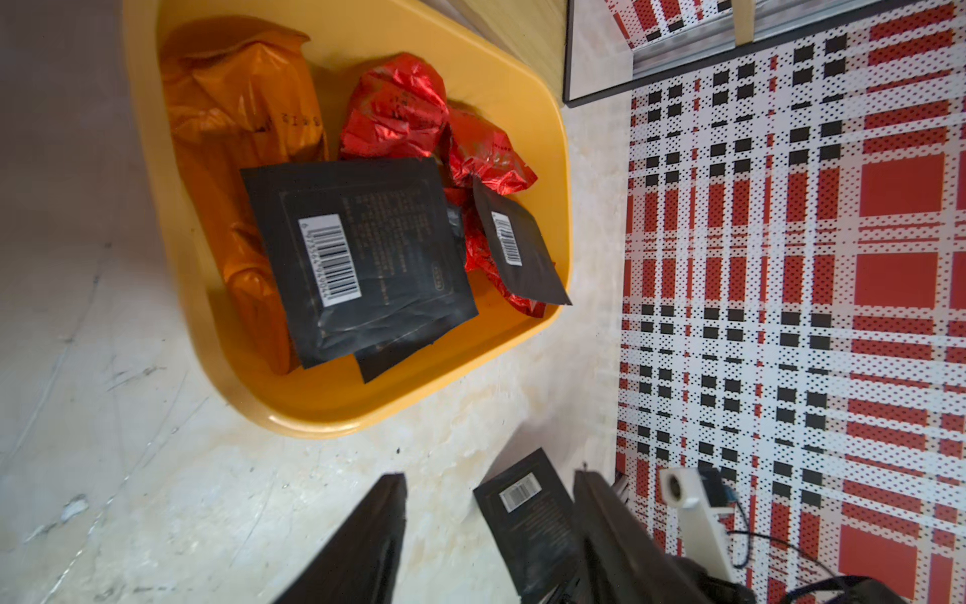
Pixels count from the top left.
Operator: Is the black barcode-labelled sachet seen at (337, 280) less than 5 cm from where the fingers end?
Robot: No.
